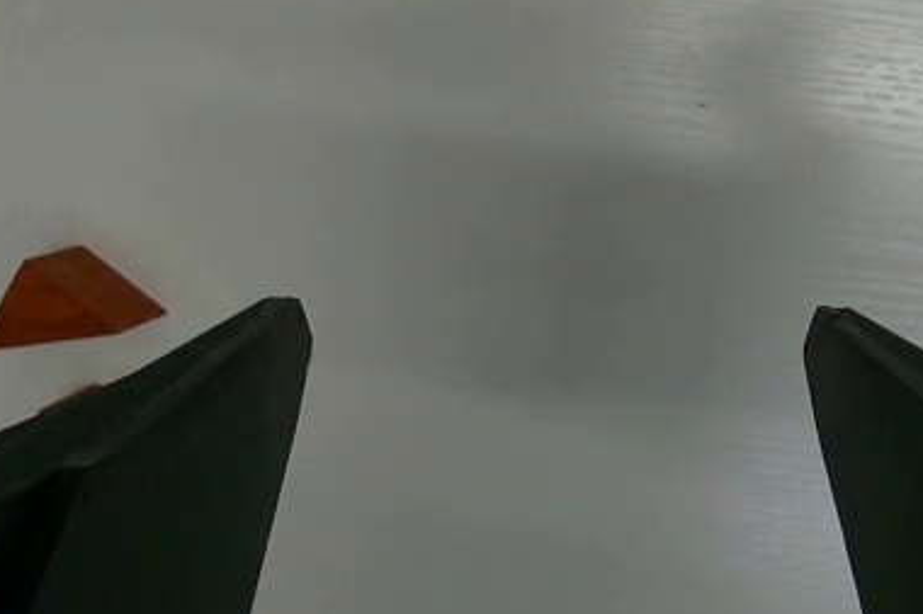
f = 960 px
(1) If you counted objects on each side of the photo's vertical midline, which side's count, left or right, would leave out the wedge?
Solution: right
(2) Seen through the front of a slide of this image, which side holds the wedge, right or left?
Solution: left
